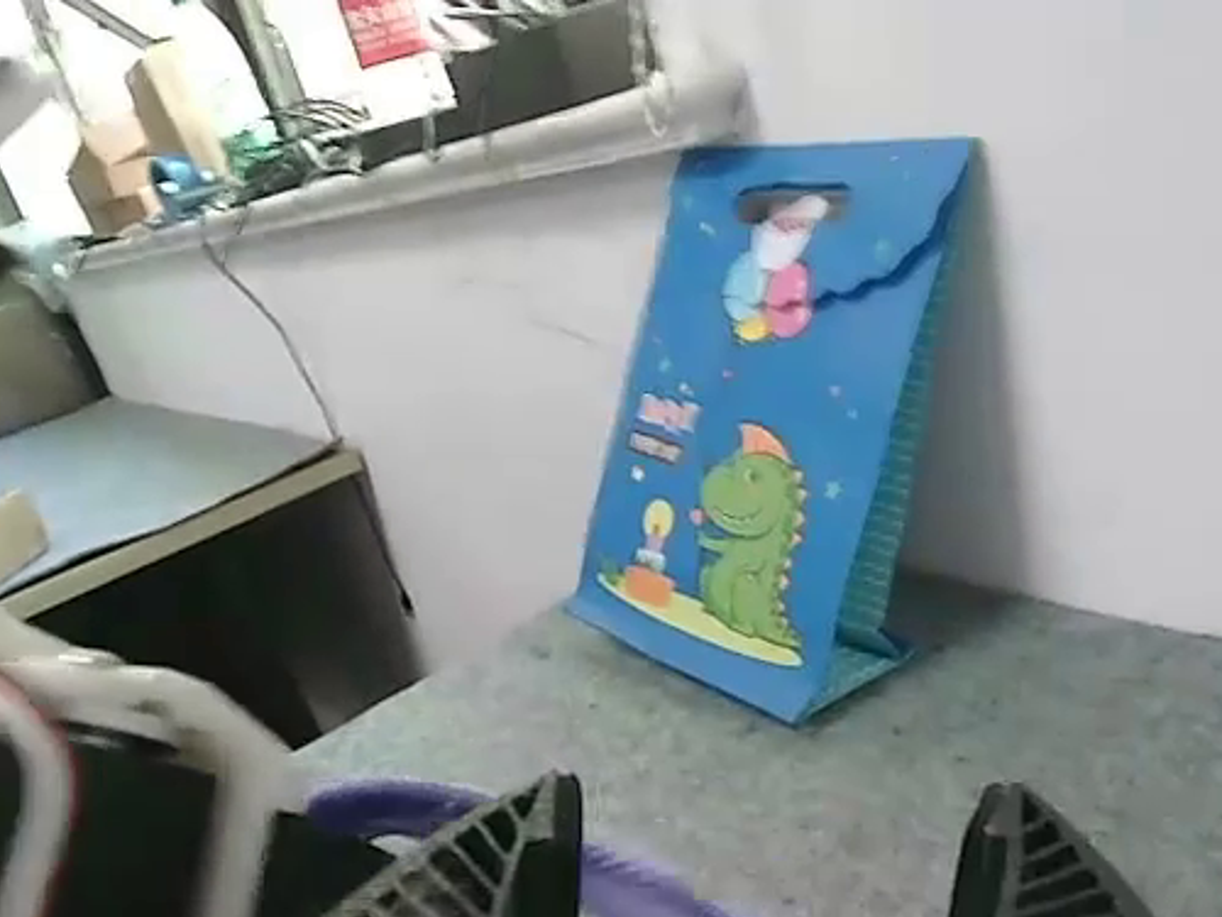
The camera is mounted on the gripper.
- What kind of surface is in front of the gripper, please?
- A mottled grey surface
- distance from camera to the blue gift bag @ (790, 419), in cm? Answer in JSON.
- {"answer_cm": 52.0}
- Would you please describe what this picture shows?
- A blue gift bag with a cartoon green dinosaur stands on a grey surface against a pale wall, with gripper fingers at the bottom edge and a cluttered windowsill at the upper left.
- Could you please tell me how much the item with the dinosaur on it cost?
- I'm afraid the photo can't show what it cost.
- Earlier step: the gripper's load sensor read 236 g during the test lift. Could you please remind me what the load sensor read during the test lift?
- It read 236 g.
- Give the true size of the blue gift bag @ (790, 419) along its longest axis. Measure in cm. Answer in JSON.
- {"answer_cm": 26.7}
